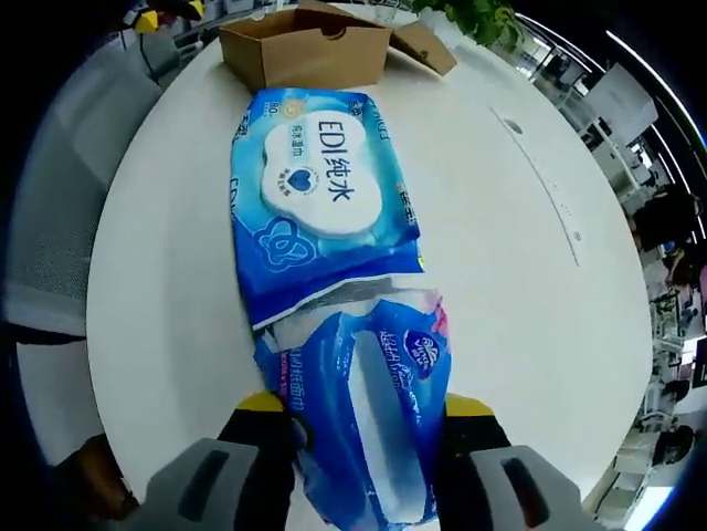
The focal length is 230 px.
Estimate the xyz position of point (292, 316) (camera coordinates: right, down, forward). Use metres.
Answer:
(-0.034, 0.015, 0.106)

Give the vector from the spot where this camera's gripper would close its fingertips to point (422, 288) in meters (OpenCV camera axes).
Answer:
(0.029, -0.053, 0.031)

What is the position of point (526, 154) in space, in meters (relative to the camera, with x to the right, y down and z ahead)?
(0.244, -0.196, 0.248)

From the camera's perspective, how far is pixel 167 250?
132mm

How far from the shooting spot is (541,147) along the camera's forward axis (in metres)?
0.276

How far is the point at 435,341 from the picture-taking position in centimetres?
8.8

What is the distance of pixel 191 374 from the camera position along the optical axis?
115mm

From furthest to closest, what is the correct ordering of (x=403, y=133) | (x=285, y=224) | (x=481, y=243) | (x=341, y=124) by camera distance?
(x=403, y=133) > (x=481, y=243) > (x=341, y=124) > (x=285, y=224)

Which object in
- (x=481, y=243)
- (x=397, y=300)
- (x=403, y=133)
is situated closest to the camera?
(x=397, y=300)

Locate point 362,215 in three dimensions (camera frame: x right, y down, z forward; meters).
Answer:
(-0.001, -0.039, 0.127)

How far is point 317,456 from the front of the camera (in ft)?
0.233

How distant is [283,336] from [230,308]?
59 millimetres

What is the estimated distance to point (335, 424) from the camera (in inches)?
2.81

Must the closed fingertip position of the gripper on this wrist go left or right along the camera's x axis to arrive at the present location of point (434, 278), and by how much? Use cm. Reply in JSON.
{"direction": "right", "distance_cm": 3.9}

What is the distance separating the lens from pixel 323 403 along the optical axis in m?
0.073

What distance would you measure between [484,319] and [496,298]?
0.023 meters

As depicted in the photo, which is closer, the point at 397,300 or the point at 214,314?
the point at 397,300

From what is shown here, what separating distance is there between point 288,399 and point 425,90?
1.262 feet

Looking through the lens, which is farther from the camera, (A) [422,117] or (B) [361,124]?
(A) [422,117]

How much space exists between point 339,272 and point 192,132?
24.4cm

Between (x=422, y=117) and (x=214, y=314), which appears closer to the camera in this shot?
(x=214, y=314)

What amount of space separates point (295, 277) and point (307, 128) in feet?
0.351

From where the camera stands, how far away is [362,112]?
151 millimetres

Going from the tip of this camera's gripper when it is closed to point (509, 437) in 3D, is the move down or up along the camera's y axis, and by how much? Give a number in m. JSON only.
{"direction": "down", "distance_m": 0.076}

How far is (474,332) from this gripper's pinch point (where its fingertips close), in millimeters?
79

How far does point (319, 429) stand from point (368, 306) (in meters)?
0.052

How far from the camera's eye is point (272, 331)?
10.6 cm
